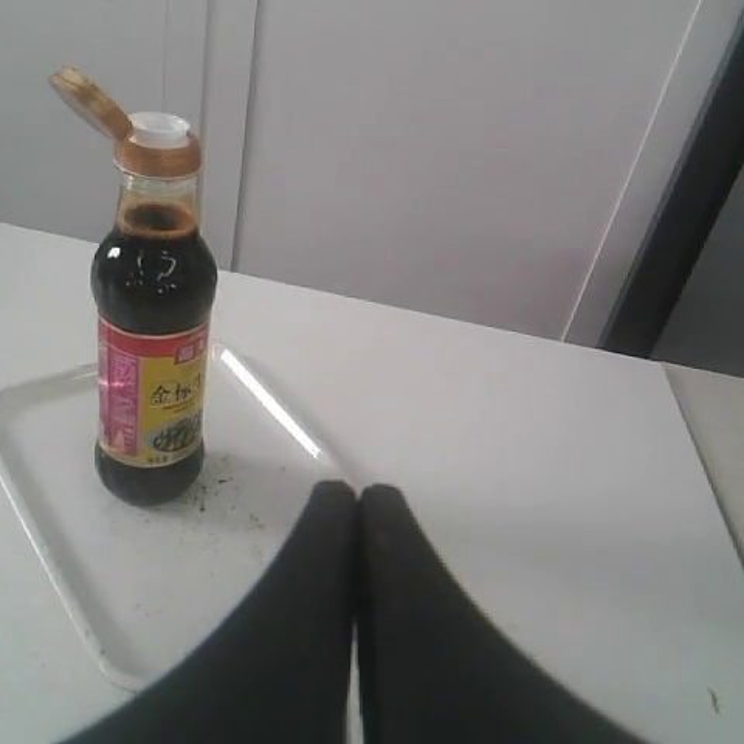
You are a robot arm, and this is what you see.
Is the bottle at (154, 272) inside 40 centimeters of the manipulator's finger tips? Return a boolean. True
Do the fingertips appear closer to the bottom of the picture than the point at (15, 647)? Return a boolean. False
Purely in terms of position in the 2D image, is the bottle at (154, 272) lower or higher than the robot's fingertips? Higher
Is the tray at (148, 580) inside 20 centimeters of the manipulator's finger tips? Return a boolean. False
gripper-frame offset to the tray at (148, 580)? Left by 11.4 centimeters, down by 20.7 centimeters and forward by 25.8 centimeters
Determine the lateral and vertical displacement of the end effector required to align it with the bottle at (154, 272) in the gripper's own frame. Left by 9.9 centimeters and down by 3.1 centimeters
